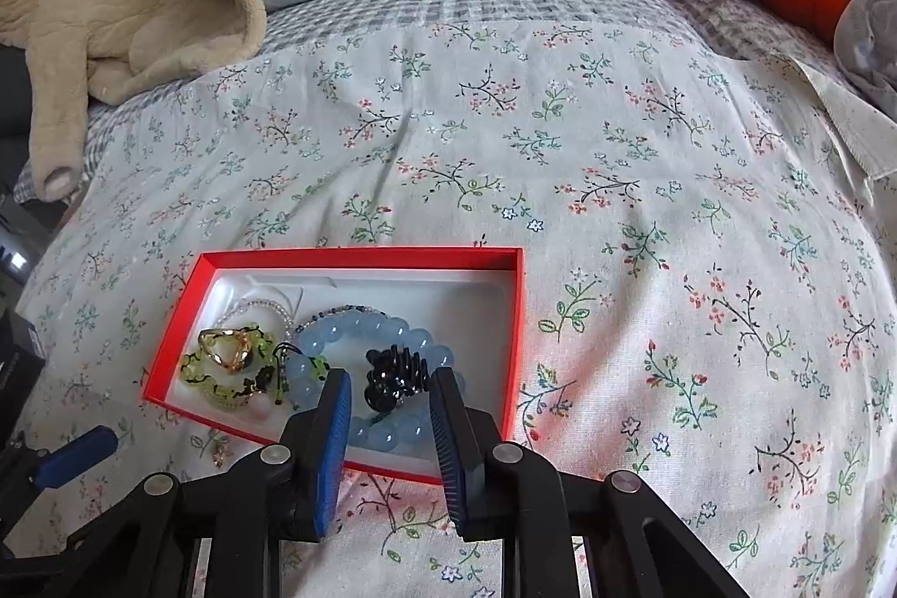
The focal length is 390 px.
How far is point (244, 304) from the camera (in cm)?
21.0
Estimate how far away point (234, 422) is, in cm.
16.6
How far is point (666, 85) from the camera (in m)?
0.25
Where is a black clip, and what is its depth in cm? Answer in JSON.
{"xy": [396, 380], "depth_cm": 14.8}
